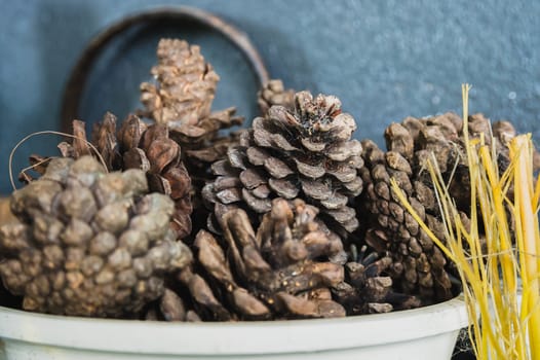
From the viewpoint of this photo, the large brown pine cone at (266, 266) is 0.326 m away.
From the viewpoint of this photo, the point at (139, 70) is 0.559 m away.
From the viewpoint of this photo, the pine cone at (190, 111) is 0.434 m away.
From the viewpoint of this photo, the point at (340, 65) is 0.505 m away.
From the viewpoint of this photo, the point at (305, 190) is 0.359 m away.
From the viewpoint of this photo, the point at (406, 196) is 0.371 m away.
